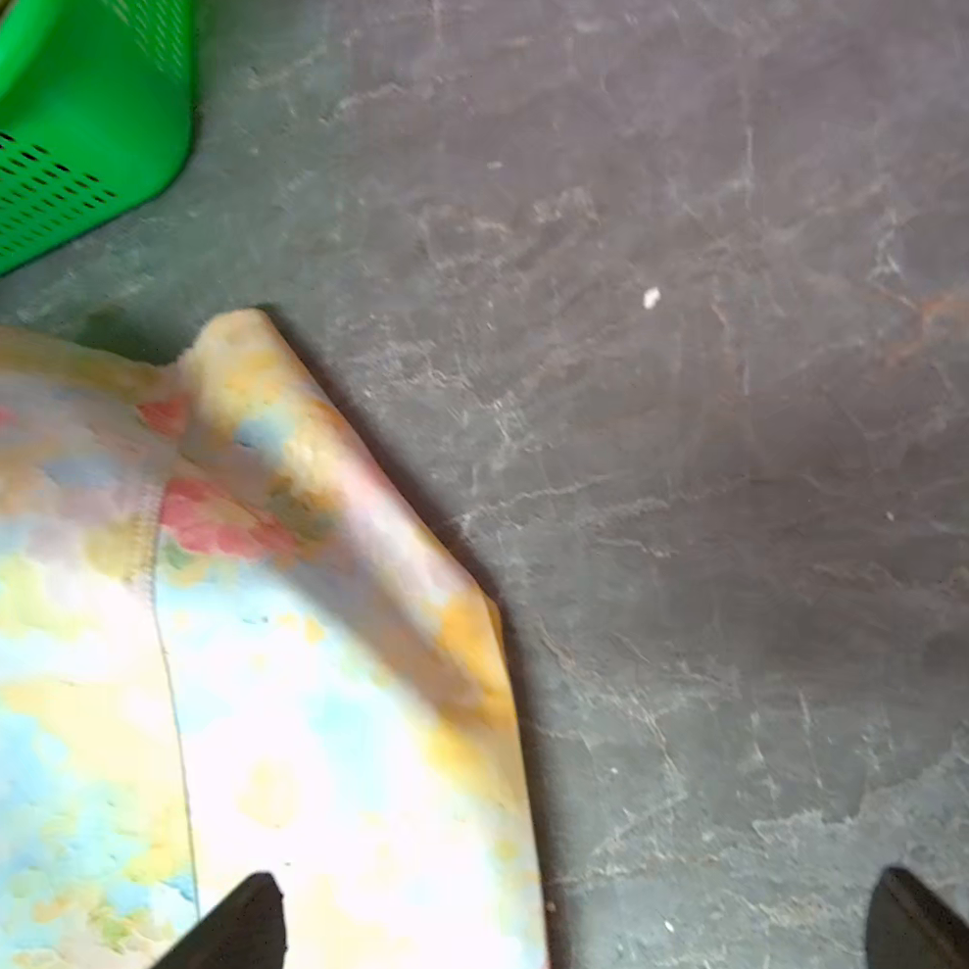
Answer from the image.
Figure out the distance from the fingertips to the green basket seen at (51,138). (Unit: metres) Just the number.
0.376

